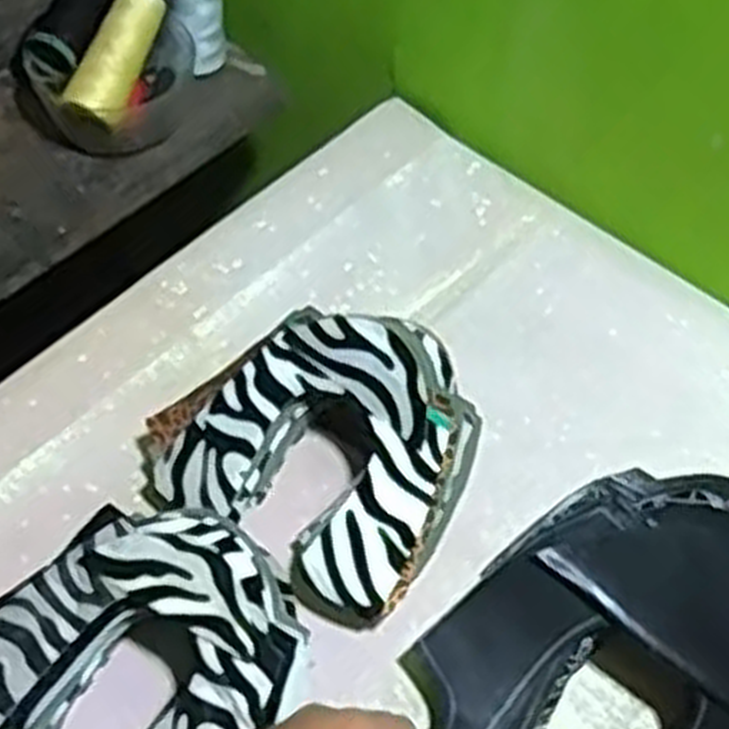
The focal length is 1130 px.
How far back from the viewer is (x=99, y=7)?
0.842 m

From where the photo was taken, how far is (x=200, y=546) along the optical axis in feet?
1.856

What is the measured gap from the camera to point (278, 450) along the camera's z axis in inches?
26.45

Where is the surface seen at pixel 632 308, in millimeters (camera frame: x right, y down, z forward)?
(187, -39, 798)

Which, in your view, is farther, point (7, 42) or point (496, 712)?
point (7, 42)

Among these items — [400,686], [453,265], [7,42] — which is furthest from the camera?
[7,42]

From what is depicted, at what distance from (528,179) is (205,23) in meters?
0.274

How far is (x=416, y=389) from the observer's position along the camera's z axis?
634 millimetres

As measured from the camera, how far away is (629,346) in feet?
2.544

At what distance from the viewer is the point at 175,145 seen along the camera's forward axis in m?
0.873

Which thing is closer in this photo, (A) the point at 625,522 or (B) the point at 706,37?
(A) the point at 625,522

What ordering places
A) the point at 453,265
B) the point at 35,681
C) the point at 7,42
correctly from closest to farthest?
the point at 35,681 < the point at 453,265 < the point at 7,42

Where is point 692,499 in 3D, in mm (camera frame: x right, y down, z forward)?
(171, 71, 591)

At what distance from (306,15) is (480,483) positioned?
1.437ft

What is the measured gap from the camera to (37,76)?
0.818m

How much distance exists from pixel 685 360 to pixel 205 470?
34.1cm

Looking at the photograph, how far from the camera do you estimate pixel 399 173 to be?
2.759ft

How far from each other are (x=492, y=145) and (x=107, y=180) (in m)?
0.294

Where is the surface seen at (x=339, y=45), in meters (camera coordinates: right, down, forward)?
(-0.020, -0.251, 0.914)

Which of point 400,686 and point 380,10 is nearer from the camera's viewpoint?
point 400,686

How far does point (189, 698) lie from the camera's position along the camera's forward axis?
53.8cm

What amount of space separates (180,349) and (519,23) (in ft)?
1.059

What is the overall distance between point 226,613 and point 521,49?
467 millimetres
